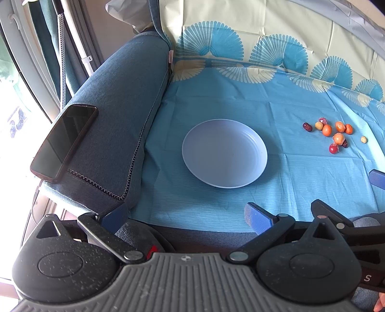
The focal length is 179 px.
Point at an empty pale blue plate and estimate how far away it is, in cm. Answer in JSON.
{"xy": [224, 153], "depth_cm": 41.5}
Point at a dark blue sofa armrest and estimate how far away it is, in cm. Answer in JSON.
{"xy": [120, 108], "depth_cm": 34.9}
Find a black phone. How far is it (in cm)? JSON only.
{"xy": [64, 141], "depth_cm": 25.0}
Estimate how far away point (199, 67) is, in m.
0.656
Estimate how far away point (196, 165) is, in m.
0.390
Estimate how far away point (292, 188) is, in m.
0.356
